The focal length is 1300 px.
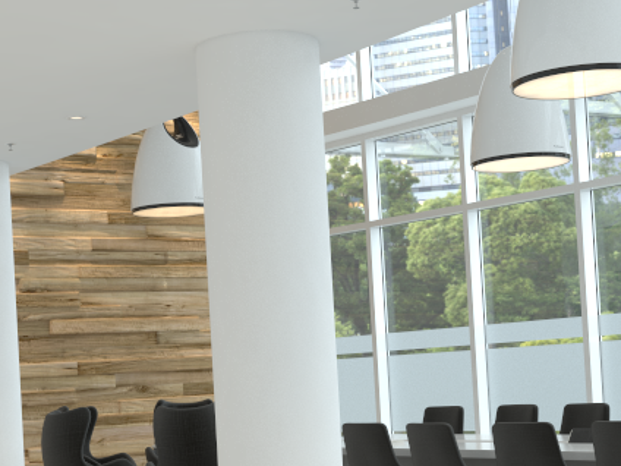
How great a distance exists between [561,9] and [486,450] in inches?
121

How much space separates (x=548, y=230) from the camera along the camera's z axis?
14393 mm

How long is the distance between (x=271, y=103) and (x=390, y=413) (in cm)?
992

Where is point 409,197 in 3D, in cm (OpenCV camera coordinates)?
(120, -42, 1600)

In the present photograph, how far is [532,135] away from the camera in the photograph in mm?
11268

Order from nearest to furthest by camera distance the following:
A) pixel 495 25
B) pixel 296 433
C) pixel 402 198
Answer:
pixel 296 433
pixel 495 25
pixel 402 198

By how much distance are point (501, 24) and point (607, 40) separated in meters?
7.04

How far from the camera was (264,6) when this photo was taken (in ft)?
20.7

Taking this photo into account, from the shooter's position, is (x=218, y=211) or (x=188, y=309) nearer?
(x=218, y=211)

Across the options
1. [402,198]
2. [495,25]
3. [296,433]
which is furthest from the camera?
[402,198]

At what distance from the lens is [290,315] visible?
6.57 metres

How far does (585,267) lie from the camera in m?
13.8

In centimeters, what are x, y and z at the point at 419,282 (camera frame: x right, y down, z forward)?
(132, 60, 1582)

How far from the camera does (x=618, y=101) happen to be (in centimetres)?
1376

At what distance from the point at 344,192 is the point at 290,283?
10.3m

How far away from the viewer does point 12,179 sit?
15460 mm

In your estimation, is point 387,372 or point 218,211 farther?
point 387,372

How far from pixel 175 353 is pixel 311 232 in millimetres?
10055

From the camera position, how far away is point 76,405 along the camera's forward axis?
1558 centimetres

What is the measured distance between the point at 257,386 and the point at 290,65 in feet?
5.40

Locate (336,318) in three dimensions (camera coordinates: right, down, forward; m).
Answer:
(0.33, 1.12, 16.85)

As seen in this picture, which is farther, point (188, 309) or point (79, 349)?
point (188, 309)

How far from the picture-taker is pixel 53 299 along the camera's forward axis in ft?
51.0
